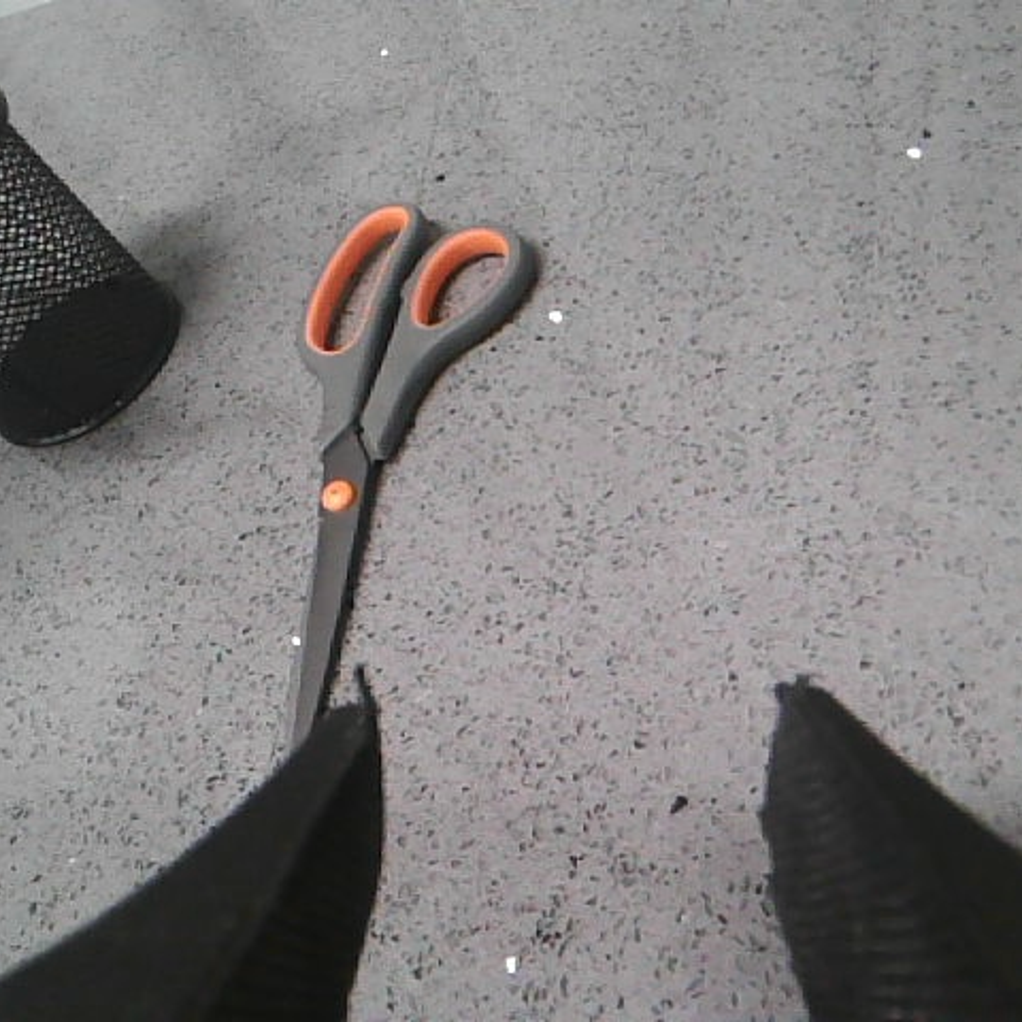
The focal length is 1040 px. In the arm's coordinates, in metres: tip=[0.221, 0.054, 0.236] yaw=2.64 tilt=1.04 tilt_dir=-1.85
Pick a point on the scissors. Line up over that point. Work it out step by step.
Scissors: at (375, 371)
Where the gripper would land: (809, 985)
Gap right in the image ~ -0.107 m
Gap up in the image ~ 0.189 m
Image right, in the arm's axes = (cos(yaw), sin(yaw)) = (cos(2.64), sin(2.64)) = (-0.877, 0.481)
Image up, in the arm's axes = (-sin(yaw), cos(yaw)) = (-0.481, -0.877)
Move = gap right * image right + gap up * image up = -0.107 * (-0.877, 0.481) + 0.189 * (-0.481, -0.877) = (0.003, -0.217) m
New position = tip + move = (0.221, 0.054) + (0.003, -0.217) = (0.224, -0.163) m
Distance to move = sqrt(0.003**2 + (-0.217)**2) = 0.217 m
Lined up before moving (within 0.02 m)? 0.217 >= 0.02, so no
